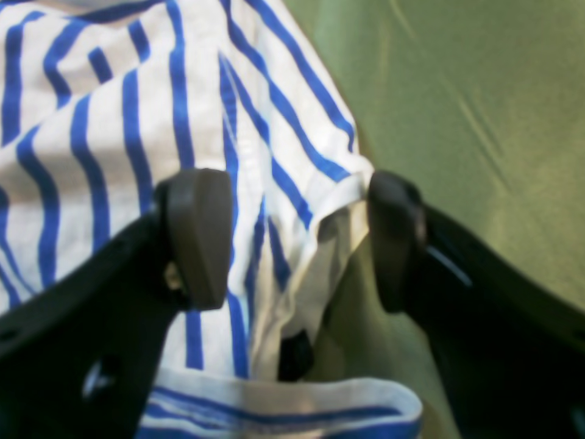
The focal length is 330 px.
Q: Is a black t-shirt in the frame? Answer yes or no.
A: No.
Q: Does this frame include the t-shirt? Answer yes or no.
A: Yes.
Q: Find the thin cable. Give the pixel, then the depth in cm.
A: No thin cable in this image.
